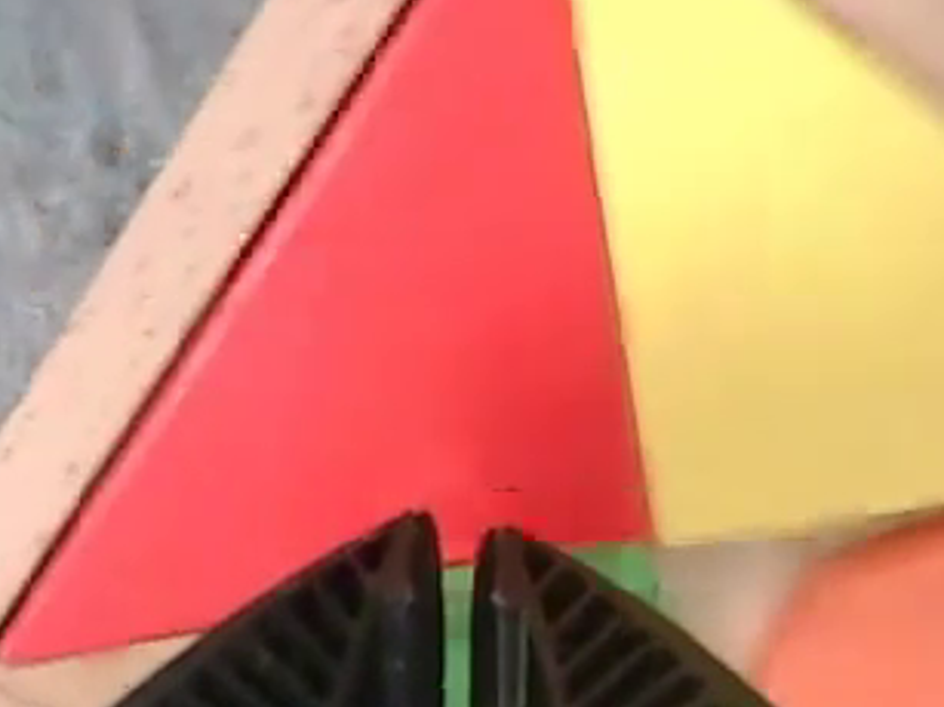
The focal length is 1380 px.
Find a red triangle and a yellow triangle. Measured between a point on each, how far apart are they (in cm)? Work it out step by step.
Red triangle: pixel (410, 342), depth ≈ 13.7 cm
Yellow triangle: pixel (874, 327), depth ≈ 13.8 cm
Difference in the image plane ≈ 4.6 cm
Depth difference = 13.8 − 13.7 = 0.1 cm
Straight-line distance = √(difference in the image plane² + depth difference²) = √(4.6² + 0.1²) = 4.6 cm
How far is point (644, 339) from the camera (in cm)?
13.7
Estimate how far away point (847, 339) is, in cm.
13.8
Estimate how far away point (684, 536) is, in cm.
14.4
